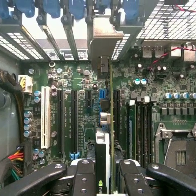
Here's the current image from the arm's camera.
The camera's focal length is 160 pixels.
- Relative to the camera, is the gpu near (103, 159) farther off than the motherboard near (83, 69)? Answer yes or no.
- no
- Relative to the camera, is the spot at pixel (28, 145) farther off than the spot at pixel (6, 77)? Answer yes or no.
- yes
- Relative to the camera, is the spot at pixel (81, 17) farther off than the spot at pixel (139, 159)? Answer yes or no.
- no
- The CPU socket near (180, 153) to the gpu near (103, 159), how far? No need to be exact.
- The distance is about 7 inches.
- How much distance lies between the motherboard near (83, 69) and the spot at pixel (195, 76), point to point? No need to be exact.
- Close to 7 inches.
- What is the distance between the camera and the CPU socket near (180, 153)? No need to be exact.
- The depth is 9 inches.
